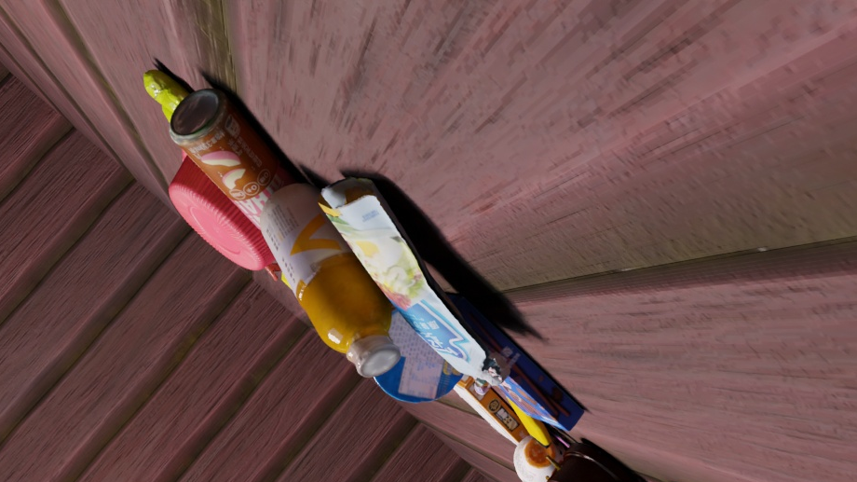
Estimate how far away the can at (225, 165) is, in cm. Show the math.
Edges: (182, 99), (270, 196)
Actual span ≈ 11.5 cm
Span in the image = √((270 - 182)² + (196 - 99)²) = 131 px
Focal length ≈ 850 px
Depth = focal length × actual span / span in the image = 850 × 11.5 / 131 = 74.6 cm
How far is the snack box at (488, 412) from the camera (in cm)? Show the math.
Edges: (461, 379), (525, 438)
Actual span ≈ 11.1 cm
Span in the image = √((525 - 461)² + (438 - 379)²) = 87 px
Depth = focal length × actual span / span in the image = 850 × 11.1 / 87 = 108.4 cm
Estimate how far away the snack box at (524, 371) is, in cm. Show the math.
Edges: (447, 293), (579, 420)
Actual span ≈ 16.4 cm
Span in the image = √((579 - 447)² + (420 - 293)²) = 183 px
Depth = focal length × actual span / span in the image = 850 × 16.4 / 183 = 76.2 cm
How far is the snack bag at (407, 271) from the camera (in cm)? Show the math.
Edges: (337, 181), (492, 385)
Actual span ≈ 19.6 cm
Span in the image = √((492 - 337)² + (385 - 181)²) = 256 px
Depth = focal length × actual span / span in the image = 850 × 19.6 / 256 = 65.1 cm
